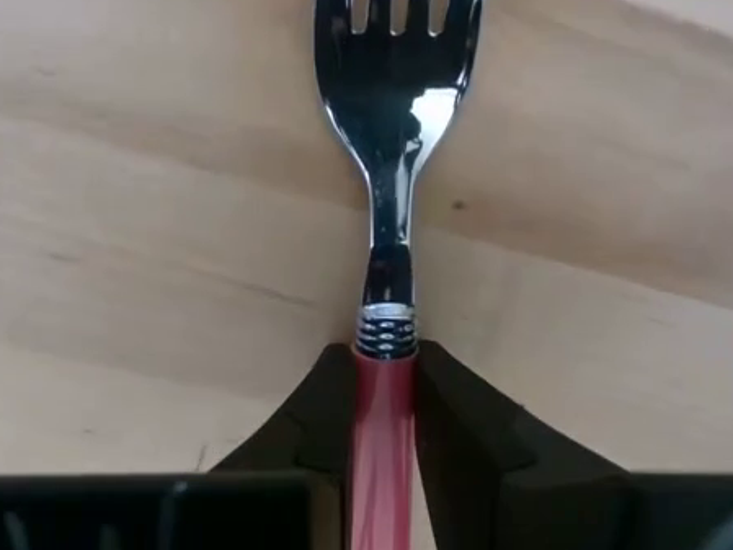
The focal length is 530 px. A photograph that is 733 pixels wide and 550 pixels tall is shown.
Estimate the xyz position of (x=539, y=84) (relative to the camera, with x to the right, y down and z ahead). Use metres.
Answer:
(0.027, -0.029, 0.083)

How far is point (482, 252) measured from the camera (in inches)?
3.62

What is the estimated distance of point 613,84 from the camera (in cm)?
8.4

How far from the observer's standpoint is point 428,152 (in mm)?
79

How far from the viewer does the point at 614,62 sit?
0.082m

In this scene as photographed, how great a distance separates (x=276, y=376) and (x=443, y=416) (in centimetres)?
3.3

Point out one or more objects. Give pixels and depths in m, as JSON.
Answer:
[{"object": "red fork", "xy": [382, 221], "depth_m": 0.082}, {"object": "light wooden table", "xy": [66, 221], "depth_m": 0.084}]

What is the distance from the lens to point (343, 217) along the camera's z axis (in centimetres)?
8.7

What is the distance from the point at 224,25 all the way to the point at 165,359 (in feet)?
0.188

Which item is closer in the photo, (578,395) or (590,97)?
(590,97)

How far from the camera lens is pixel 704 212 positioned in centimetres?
9.3

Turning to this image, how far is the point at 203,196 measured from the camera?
0.084 m

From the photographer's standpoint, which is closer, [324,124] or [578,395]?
[324,124]

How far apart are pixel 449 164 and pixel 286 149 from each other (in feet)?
0.086

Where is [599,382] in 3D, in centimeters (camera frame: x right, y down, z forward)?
(4.4, 2.1, 10.3)

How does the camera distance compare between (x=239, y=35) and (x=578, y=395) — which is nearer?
(x=239, y=35)

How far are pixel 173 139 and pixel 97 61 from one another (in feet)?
0.050

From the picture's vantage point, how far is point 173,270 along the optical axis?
0.290 ft
